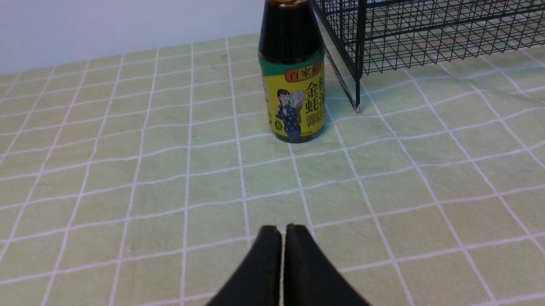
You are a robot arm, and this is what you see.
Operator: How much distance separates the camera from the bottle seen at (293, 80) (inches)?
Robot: The depth is 12in.
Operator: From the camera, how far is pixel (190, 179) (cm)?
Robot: 34cm.
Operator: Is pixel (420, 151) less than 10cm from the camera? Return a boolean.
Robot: false
